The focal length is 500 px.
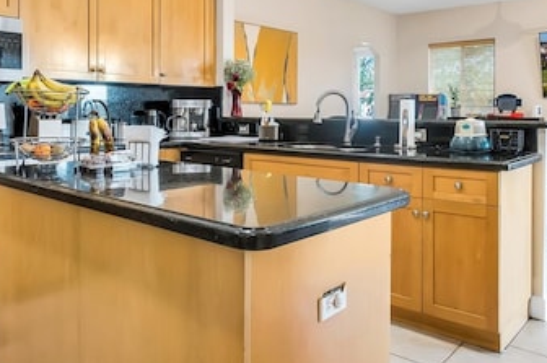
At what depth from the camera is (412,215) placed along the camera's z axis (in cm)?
253

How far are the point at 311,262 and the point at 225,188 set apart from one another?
1.52 ft

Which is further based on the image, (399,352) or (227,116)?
(227,116)

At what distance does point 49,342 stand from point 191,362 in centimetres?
72

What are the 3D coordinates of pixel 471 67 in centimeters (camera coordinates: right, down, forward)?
(322, -185, 778)

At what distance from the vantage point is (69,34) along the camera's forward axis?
3.41 meters

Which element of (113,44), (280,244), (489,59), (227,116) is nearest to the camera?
(280,244)

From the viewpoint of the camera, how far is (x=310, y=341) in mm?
1236

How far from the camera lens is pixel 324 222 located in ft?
3.80

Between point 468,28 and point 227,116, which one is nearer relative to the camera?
point 227,116

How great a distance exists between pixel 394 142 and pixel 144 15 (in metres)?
2.14

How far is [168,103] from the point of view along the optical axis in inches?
170

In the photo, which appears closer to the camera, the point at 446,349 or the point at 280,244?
the point at 280,244

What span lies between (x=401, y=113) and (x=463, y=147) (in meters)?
0.46

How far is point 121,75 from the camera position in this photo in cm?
372

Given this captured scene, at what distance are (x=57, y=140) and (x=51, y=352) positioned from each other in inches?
28.6

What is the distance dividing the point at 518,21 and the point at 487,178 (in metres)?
6.13

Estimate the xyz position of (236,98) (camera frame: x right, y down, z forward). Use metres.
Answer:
(-0.31, -0.74, 4.35)

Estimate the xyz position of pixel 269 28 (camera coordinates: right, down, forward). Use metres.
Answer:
(-0.05, -1.93, 6.11)

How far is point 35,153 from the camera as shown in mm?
1868

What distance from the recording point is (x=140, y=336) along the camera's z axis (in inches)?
52.5

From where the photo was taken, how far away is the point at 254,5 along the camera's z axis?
233 inches

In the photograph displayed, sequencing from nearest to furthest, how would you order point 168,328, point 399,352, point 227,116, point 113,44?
point 168,328
point 399,352
point 113,44
point 227,116
